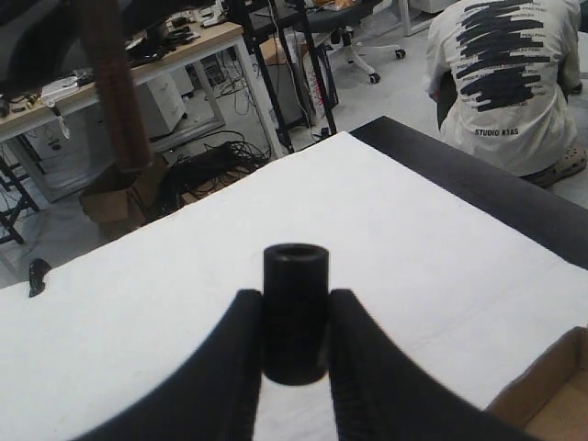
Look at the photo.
Which is farther out, the point at [388, 29] or the black sleeve at [296, 308]?
a) the point at [388, 29] b) the black sleeve at [296, 308]
a)
For this image, determine the depth of the point at [197, 41].
a) 164.6cm b) 101.6cm c) 431.9cm d) 266.7cm
a)
the depth at the point at [107, 350]?
a) 48.6cm b) 68.7cm c) 34.4cm d) 97.2cm
a)
